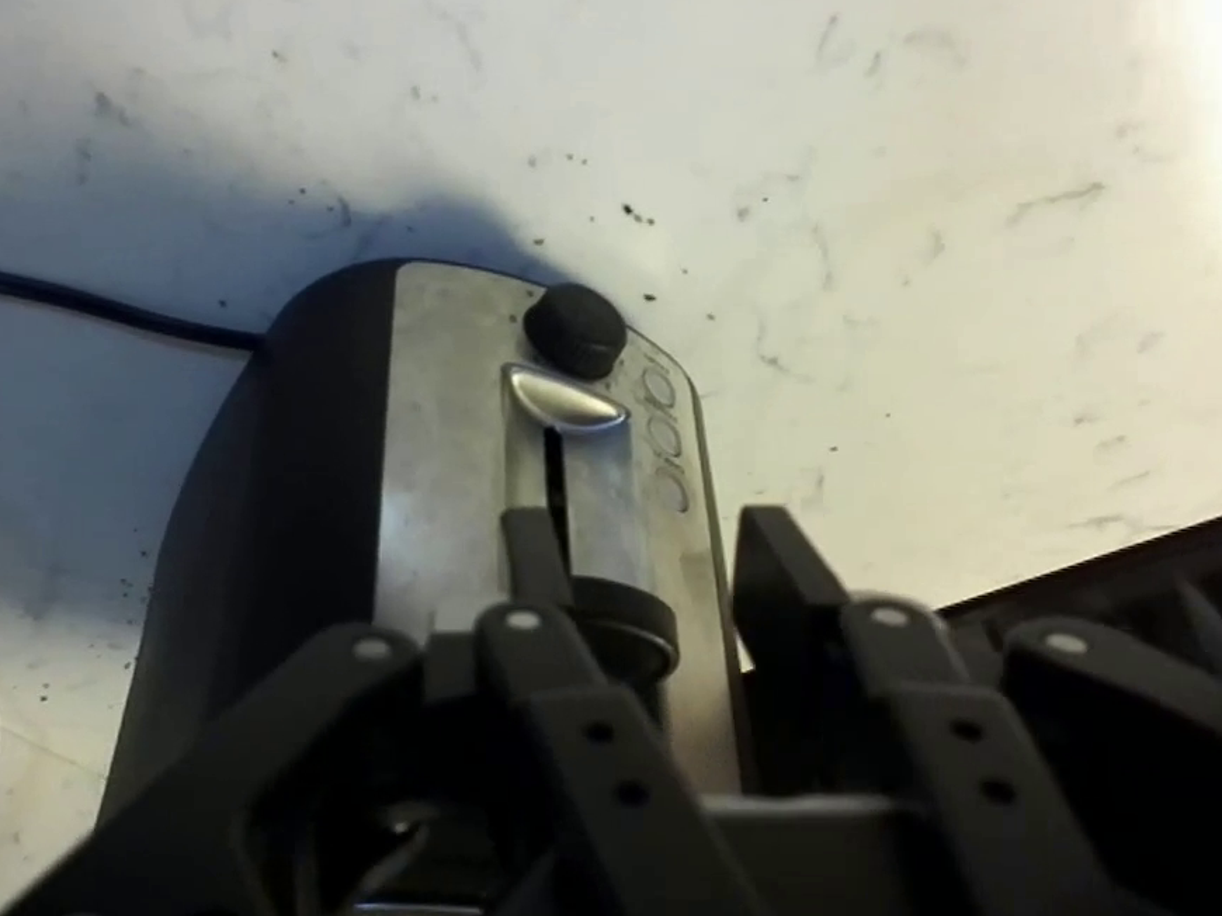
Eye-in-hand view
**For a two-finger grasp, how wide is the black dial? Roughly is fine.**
28mm.

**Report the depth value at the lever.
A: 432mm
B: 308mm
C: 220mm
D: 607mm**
C

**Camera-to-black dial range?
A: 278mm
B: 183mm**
A

